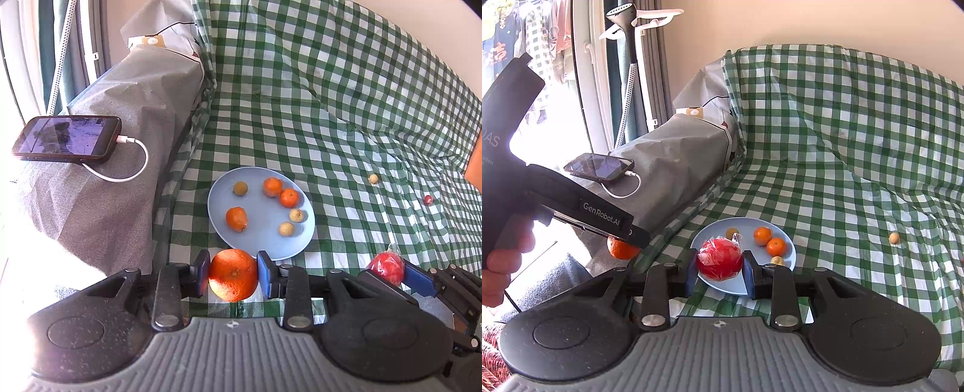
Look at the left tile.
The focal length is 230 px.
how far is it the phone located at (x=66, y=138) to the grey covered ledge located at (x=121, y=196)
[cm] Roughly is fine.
Best guess: 10 cm.
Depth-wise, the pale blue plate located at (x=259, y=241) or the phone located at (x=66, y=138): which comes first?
Going with the phone.
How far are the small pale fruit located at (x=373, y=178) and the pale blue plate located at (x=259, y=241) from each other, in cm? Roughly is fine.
Roughly 38 cm in a straight line.
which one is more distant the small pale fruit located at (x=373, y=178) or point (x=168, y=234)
The more distant is the small pale fruit located at (x=373, y=178).
